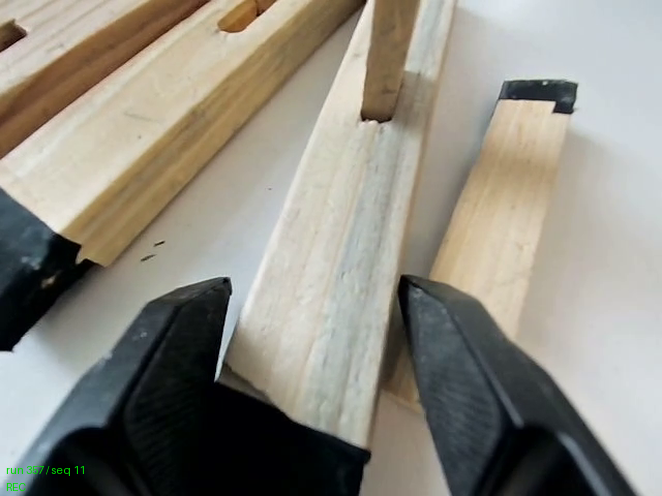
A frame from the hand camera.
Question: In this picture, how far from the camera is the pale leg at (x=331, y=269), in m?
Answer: approx. 0.092 m

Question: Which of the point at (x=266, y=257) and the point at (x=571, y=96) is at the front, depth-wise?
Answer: the point at (x=266, y=257)

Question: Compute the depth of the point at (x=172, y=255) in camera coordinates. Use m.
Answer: approx. 0.116 m

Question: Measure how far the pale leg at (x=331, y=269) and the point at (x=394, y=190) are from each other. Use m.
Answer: approx. 0.035 m

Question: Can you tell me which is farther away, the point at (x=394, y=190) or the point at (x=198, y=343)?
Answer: the point at (x=394, y=190)

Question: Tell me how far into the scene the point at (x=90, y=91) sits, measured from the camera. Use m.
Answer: approx. 0.116 m

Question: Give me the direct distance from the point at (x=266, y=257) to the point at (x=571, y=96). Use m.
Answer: approx. 0.144 m

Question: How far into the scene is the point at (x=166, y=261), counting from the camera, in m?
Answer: approx. 0.115 m

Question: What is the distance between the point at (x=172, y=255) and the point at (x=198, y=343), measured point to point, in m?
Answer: approx. 0.055 m

